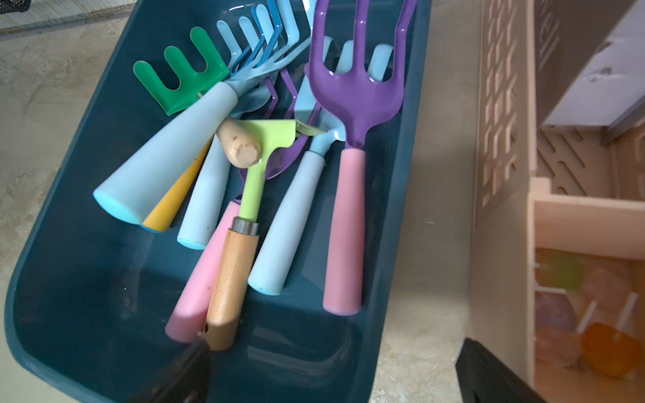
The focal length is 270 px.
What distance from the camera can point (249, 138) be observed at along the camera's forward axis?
7.57 inches

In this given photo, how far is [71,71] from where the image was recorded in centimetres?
39.5

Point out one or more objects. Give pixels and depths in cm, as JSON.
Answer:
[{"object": "purple hand fork", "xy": [357, 82], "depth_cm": 20.3}]

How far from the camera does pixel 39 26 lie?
470mm

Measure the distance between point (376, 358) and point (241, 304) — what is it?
0.12 metres

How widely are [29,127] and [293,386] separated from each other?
0.47 metres

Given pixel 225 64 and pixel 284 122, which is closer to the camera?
pixel 284 122

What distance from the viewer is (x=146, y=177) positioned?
0.15 m

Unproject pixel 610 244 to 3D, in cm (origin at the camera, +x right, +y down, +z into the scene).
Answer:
(13.9, 1.9, 12.0)

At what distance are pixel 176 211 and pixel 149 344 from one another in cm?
10.4

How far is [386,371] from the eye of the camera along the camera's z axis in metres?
0.17

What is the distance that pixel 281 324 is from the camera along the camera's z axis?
197 mm

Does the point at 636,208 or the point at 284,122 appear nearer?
the point at 636,208

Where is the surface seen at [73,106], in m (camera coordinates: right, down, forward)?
(-0.322, -0.114, 0.366)

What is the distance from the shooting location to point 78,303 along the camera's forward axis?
21.2 centimetres

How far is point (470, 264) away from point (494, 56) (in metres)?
0.13

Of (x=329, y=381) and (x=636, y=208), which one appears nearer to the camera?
(x=636, y=208)

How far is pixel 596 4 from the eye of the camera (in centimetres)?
12.4
